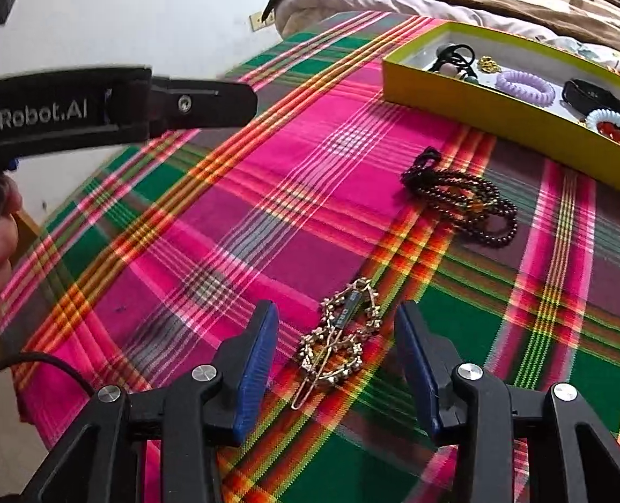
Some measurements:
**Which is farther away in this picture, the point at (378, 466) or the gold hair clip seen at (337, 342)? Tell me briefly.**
Looks like the gold hair clip seen at (337, 342).

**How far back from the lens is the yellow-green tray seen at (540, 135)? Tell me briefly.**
16 centimetres from the camera.

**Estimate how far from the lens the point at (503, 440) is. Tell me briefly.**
Depth: 5 centimetres.

